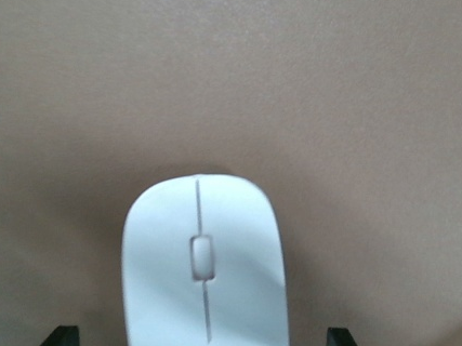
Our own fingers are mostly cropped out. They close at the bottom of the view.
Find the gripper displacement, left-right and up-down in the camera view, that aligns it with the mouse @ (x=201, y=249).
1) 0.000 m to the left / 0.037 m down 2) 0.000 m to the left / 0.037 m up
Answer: 2) 0.000 m to the left / 0.037 m up
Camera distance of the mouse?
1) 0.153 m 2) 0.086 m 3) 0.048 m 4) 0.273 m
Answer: 1) 0.153 m
